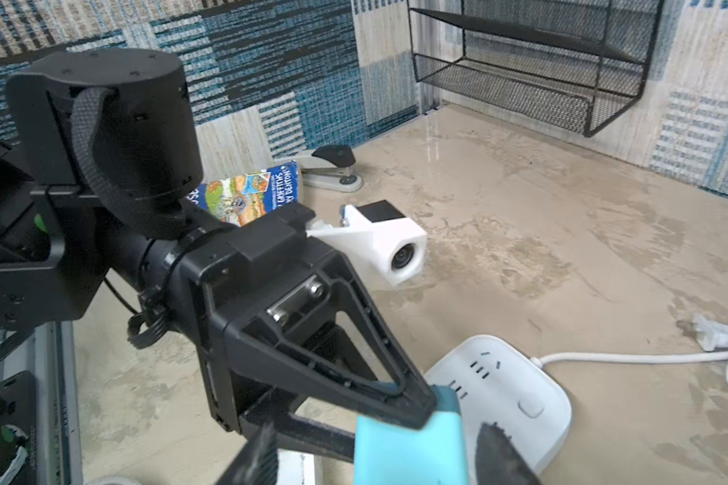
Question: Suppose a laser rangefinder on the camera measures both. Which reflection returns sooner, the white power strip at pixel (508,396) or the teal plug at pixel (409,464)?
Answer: the teal plug

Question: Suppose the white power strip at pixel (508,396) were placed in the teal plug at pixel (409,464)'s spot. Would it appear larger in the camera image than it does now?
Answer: yes

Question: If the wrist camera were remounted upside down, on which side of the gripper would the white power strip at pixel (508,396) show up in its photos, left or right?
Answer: left

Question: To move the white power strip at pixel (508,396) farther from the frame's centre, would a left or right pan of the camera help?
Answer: left

